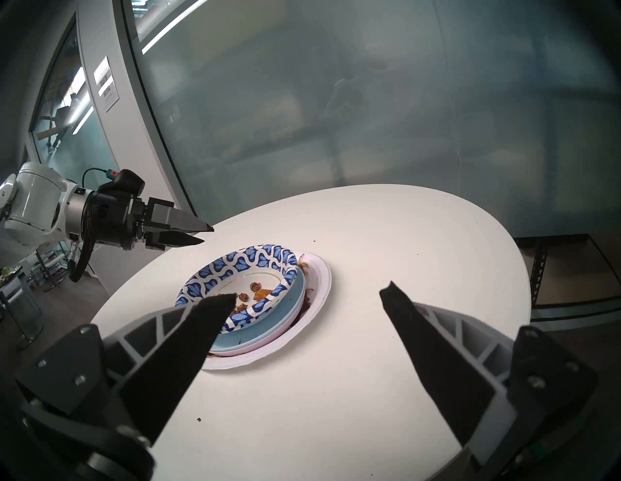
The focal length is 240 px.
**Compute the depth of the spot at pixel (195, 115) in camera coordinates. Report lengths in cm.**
roughly 107.0 centimeters

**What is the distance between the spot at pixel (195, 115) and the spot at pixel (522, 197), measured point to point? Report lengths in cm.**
roughly 139.6 centimeters

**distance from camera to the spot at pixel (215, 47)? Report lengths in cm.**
roughly 86.6 centimeters

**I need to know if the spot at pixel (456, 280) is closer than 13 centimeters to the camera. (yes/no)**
no

